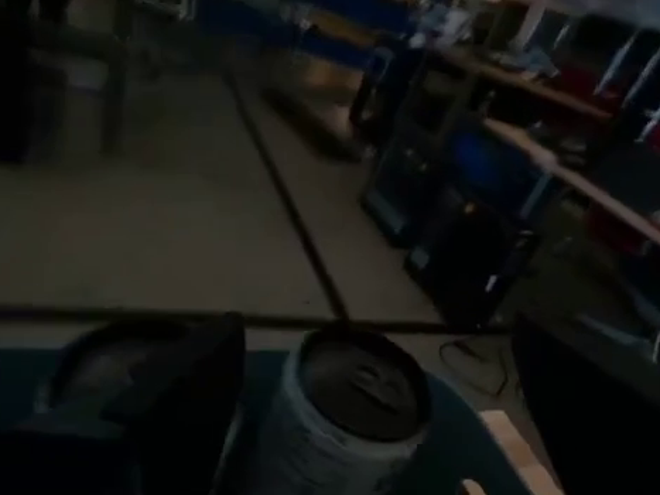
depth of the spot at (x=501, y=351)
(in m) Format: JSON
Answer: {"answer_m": 2.07}
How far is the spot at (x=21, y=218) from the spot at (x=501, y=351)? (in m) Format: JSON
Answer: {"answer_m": 2.05}
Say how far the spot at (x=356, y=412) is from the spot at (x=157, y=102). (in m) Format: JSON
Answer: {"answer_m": 3.46}
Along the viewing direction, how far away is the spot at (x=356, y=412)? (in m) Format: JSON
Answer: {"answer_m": 0.16}
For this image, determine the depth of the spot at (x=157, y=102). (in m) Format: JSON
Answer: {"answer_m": 3.21}
